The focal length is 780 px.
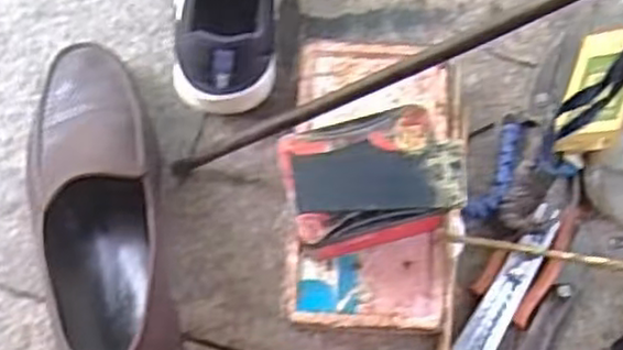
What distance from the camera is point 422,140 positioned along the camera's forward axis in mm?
539

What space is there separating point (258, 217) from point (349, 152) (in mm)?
139

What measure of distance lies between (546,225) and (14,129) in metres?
0.445

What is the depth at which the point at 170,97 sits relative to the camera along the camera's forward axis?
0.670 metres

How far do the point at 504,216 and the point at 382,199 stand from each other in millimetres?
134

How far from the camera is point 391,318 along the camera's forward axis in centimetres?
56.5

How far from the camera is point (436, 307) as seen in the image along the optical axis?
56.4cm

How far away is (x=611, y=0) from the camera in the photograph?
66.5cm

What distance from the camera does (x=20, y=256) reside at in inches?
25.08

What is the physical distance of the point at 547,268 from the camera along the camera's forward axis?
1.967 ft

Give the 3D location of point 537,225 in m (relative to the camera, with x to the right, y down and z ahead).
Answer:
(0.181, 0.040, 0.610)

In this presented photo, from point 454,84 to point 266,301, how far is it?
228 mm

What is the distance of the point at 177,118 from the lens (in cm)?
66.4

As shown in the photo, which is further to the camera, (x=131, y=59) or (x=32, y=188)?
(x=131, y=59)

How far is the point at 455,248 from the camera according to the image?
1.988 ft

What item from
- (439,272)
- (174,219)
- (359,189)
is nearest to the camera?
(359,189)

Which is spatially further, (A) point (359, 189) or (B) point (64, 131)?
(B) point (64, 131)

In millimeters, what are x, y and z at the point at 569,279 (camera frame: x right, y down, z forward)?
(204, 82, 600)

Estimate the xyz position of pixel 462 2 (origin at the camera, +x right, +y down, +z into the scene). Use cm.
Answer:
(13.5, -15.3, 68.4)

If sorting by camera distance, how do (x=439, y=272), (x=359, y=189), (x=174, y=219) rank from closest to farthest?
1. (x=359, y=189)
2. (x=439, y=272)
3. (x=174, y=219)

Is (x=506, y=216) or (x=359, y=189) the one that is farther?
(x=506, y=216)

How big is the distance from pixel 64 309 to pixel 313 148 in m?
0.209

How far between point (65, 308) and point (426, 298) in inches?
10.14
